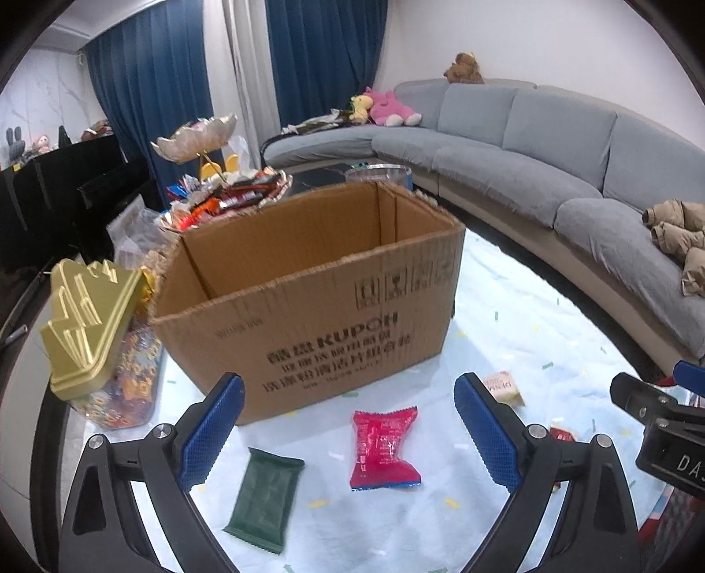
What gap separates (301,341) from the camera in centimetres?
18.7

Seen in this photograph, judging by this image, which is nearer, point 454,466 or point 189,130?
point 454,466

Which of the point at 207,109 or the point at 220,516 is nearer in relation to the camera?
the point at 220,516

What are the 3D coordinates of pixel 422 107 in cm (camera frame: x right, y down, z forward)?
(61.9, -161.3, 180.4)

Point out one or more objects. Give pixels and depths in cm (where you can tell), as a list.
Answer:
- pink-red snack packet (384,448): 18.5 cm
- beige packet (505,388): 20.6 cm
- gold-lidded candy jar (99,344)
- dark green packet (267,498): 17.1 cm
- open cardboard box (309,300): 16.7 cm

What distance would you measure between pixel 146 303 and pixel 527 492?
423 millimetres

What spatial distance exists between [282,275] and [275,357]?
14.4 centimetres

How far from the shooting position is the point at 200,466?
0.065 m

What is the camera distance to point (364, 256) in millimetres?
162

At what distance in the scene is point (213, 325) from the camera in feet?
0.497

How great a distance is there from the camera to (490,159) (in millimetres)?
881

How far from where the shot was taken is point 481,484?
168mm

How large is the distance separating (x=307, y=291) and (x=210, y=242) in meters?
0.162

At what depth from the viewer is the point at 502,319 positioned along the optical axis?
11.85 inches

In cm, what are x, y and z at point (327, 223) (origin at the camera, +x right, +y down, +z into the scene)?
(-2.4, -8.5, 29.3)

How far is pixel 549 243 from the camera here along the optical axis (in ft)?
2.460

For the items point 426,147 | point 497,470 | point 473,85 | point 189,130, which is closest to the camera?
point 497,470

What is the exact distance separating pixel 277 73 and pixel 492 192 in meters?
2.213
